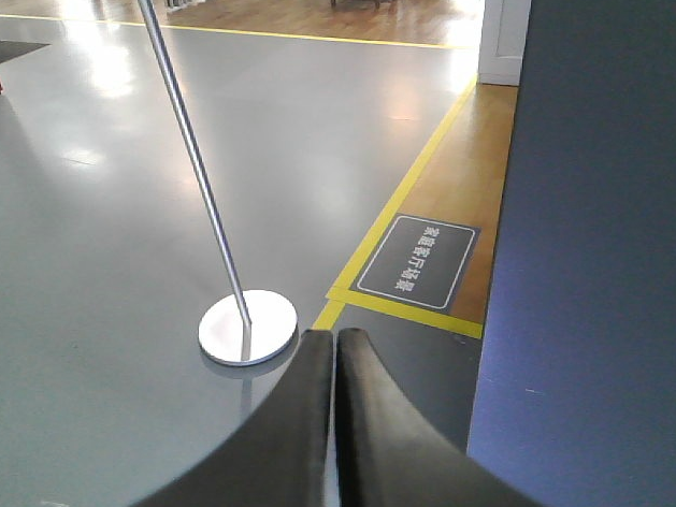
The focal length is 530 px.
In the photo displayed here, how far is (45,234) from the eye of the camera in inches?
79.35

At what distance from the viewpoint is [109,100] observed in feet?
10.11

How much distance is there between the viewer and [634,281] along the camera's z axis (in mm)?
507

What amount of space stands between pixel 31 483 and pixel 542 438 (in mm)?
1118

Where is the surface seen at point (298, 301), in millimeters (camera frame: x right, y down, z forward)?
(-120, 146, 1625)

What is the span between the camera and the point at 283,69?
334.3 centimetres

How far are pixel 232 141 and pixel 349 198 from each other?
0.81m

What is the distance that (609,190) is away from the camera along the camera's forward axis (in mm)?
465

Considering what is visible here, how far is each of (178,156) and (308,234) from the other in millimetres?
935

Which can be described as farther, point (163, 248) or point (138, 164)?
point (138, 164)

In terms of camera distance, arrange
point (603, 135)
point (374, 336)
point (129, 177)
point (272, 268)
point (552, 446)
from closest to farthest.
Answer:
1. point (603, 135)
2. point (552, 446)
3. point (374, 336)
4. point (272, 268)
5. point (129, 177)

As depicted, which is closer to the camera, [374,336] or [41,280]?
[374,336]

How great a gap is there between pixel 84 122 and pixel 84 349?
5.779ft

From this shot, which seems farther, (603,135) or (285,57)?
(285,57)

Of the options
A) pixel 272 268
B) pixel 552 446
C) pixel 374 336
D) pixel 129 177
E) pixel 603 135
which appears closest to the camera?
pixel 603 135

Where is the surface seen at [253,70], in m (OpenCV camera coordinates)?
(-0.541, -1.175, 3.371)

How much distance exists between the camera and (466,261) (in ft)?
5.60

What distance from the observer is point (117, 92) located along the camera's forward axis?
3.19m

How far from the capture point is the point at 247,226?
6.470 ft

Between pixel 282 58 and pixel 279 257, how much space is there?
2.17 metres

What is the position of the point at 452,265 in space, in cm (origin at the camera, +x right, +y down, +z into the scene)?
(36.7, 3.9, 169.8)

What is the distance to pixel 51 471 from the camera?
1.24m

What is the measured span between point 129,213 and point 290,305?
926mm
